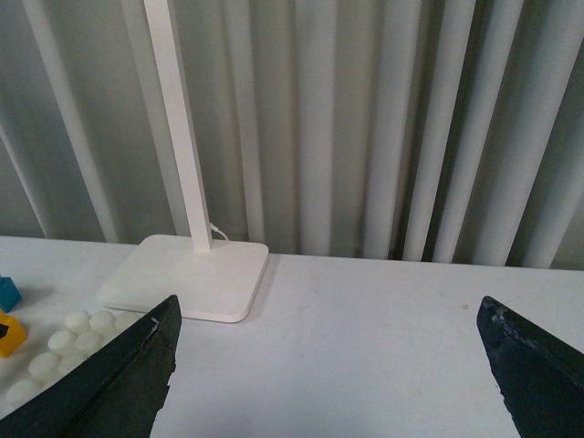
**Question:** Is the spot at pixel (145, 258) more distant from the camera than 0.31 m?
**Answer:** yes

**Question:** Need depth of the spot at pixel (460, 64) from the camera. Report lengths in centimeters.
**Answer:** 43.3 cm

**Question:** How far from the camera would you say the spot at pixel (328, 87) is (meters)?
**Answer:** 0.503 m

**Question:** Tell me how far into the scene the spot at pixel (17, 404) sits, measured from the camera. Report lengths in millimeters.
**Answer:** 359 mm

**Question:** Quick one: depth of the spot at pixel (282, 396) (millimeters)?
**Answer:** 383 mm

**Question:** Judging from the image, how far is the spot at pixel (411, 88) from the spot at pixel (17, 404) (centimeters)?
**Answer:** 59.0 cm

